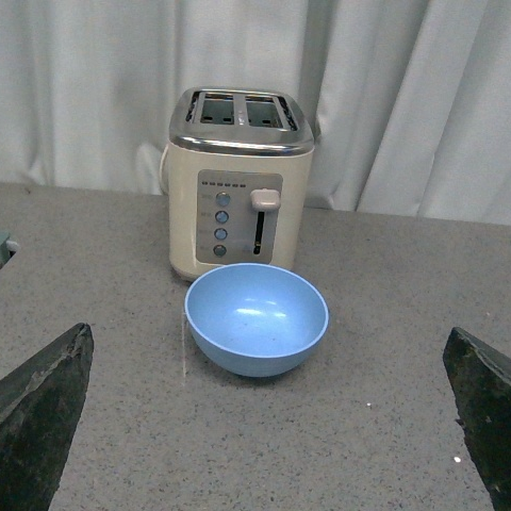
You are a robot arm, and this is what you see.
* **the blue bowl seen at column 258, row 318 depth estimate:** 460 millimeters.
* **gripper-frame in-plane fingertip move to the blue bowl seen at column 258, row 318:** 26 millimeters right, 216 millimeters down.
